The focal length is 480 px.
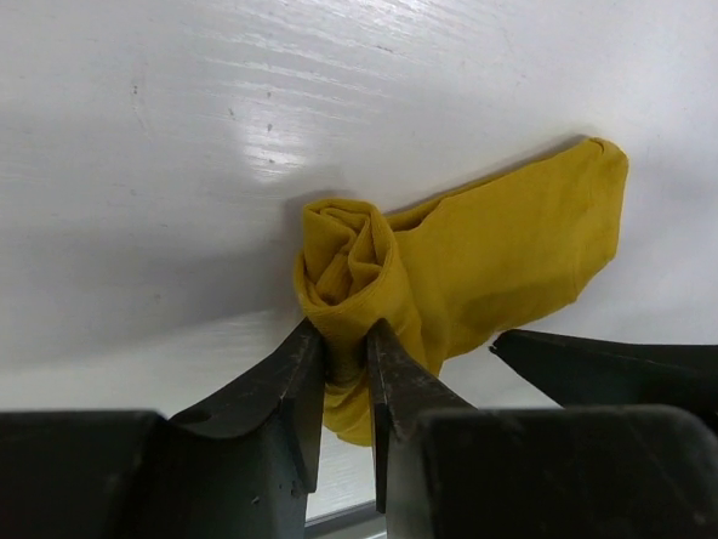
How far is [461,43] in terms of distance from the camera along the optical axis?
0.453 feet

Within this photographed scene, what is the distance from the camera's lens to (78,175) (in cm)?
11.1

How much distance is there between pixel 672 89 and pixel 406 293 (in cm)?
14.6

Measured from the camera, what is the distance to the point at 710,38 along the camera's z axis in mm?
187

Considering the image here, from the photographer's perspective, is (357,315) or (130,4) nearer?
(130,4)

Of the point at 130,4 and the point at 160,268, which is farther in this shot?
the point at 160,268

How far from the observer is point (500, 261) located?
0.595 feet

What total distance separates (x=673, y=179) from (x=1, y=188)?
26.5cm

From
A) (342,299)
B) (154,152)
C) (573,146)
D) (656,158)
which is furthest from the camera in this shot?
(656,158)

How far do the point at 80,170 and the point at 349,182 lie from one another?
71 mm

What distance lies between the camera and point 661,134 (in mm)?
205

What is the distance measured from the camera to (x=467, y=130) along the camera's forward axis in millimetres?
155

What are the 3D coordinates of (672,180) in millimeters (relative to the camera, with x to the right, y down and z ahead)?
(154, -44, 229)

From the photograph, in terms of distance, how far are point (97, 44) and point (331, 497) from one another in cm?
20.5

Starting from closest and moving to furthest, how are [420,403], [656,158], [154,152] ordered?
[420,403] < [154,152] < [656,158]

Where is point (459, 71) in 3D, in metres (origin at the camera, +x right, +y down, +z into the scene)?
(0.030, -0.060, 0.143)

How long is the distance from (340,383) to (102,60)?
0.342ft

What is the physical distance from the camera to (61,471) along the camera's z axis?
0.104 feet

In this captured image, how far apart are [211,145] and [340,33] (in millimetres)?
43

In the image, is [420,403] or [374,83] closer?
[420,403]

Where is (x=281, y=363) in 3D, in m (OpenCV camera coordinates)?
(-0.017, 0.020, 0.102)

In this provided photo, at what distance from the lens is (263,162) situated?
129 mm

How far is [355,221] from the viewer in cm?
14.0
